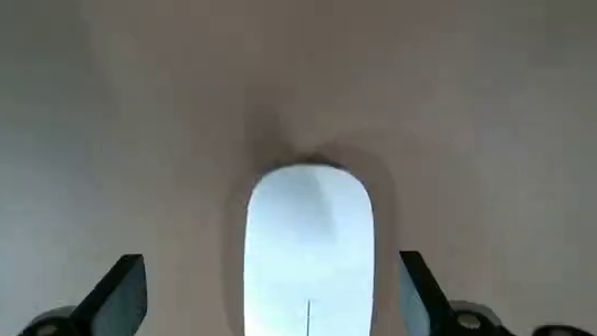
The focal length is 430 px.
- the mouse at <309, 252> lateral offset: 1.3 cm to the right
